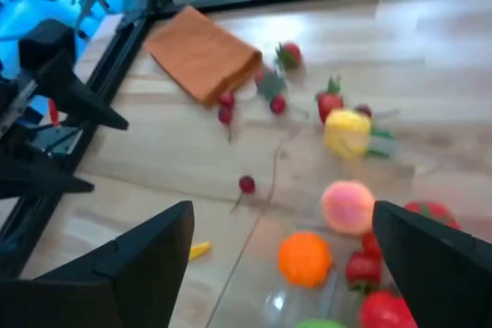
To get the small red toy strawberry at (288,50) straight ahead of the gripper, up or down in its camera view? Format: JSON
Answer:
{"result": "up"}
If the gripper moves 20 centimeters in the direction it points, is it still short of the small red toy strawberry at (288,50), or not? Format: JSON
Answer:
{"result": true}
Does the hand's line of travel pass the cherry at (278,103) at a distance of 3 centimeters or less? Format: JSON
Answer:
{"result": true}
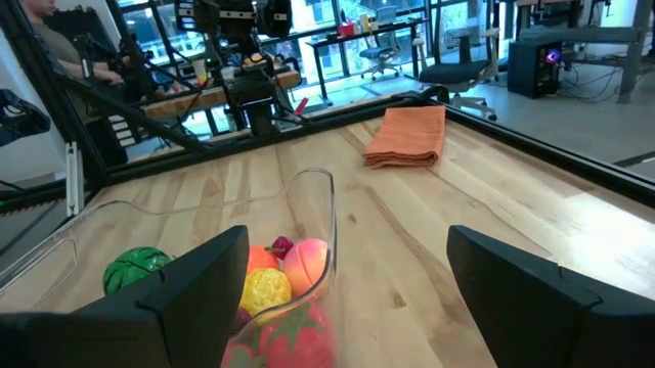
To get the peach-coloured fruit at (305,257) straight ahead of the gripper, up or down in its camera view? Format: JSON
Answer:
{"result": "down"}
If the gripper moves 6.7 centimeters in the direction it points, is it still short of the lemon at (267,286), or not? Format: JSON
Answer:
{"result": true}
